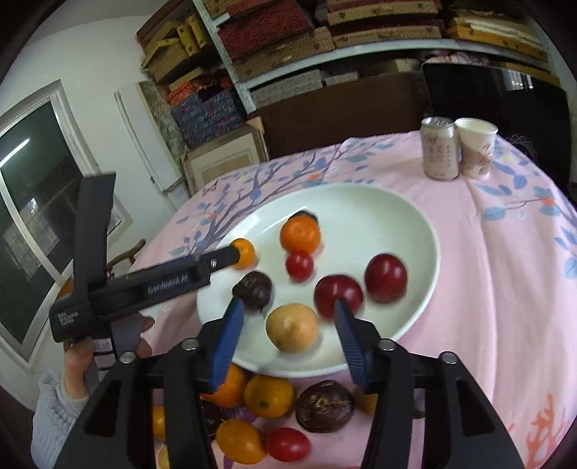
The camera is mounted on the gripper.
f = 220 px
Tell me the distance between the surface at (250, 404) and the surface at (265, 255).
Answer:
Approximately 7.3 inches
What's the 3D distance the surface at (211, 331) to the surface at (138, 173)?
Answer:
Approximately 56.9 inches
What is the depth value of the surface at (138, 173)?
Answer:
Approximately 43.3 inches
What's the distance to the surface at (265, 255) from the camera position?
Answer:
Approximately 11.1 inches
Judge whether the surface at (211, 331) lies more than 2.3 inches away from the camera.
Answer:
Yep
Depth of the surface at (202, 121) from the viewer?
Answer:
Approximately 48.0 inches
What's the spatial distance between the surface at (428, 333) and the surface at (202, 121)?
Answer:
Approximately 61.4 inches
